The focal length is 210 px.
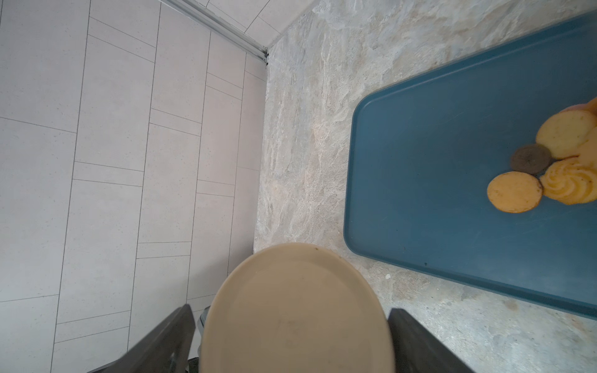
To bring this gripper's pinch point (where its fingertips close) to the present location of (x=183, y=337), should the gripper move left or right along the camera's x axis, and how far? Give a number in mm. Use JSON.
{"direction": "left", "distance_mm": 43}

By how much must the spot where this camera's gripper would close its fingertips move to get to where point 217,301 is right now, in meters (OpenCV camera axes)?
(-0.032, -0.008, -0.002)

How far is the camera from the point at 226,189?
674 mm

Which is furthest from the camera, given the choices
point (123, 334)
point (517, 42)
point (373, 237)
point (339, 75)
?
point (123, 334)

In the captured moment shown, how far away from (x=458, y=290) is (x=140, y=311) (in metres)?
0.69

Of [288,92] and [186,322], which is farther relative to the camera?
[288,92]

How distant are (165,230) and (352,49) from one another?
0.61 m

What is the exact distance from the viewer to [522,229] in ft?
0.76

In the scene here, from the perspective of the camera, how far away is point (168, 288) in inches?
22.99

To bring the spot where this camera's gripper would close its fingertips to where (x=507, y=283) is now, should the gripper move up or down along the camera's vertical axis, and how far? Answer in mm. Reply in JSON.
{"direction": "down", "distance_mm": 40}

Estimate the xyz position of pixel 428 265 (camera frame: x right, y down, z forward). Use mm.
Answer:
(199, 90, 298)

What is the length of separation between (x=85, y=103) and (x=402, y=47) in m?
0.66

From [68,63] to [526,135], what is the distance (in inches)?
31.82

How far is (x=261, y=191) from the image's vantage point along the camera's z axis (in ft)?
2.17

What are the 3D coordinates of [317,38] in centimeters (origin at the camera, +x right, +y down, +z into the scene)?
(6.8, -36.5, 51.2)

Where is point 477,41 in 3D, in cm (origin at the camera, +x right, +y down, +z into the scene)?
(24.8, -19.2, 27.5)

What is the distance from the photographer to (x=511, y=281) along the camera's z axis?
0.23 m

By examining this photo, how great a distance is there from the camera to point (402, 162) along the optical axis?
13.12 inches

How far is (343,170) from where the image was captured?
1.398ft

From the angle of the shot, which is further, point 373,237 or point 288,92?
point 288,92

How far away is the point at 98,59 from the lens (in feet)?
1.59

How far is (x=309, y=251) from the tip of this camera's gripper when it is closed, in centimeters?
2.9

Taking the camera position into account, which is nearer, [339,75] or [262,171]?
[339,75]

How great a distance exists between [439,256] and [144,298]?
667 millimetres

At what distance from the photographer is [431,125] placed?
307 mm

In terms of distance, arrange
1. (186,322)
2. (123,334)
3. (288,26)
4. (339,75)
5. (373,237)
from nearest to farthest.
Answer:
(186,322), (373,237), (339,75), (123,334), (288,26)

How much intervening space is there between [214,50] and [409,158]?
24.98 inches
